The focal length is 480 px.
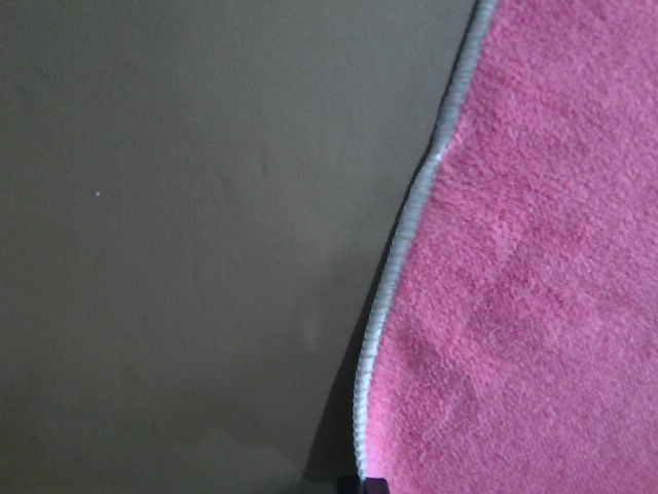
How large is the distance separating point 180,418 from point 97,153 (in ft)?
0.295

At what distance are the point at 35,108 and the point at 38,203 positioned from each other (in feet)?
0.093

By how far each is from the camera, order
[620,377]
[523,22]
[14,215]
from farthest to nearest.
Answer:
1. [620,377]
2. [523,22]
3. [14,215]

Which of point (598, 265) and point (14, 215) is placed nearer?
point (14, 215)

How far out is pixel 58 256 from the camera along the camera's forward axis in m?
0.149

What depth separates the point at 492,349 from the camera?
17.7 cm

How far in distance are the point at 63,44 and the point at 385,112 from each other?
0.335 ft

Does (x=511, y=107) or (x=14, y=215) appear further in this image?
(x=511, y=107)

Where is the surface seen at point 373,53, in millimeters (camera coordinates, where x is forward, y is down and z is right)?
(160, -66, 15)

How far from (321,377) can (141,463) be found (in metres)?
0.066

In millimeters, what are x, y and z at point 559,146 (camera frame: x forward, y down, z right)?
(173, -37, 84)

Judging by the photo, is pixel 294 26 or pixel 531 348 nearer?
pixel 294 26

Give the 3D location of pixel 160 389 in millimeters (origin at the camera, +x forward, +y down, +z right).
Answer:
(159, 46, -56)

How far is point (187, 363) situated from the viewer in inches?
6.27

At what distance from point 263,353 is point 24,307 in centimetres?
7.6

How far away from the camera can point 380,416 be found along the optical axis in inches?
6.83

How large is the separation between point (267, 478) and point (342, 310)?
6.5cm

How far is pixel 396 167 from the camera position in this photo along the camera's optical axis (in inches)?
6.51

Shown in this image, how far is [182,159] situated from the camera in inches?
6.02

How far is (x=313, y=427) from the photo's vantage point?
0.169 metres

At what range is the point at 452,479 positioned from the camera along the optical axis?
7.16 inches

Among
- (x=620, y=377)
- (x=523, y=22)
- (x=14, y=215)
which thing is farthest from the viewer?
(x=620, y=377)

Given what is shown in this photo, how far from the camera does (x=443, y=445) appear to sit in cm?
17.8
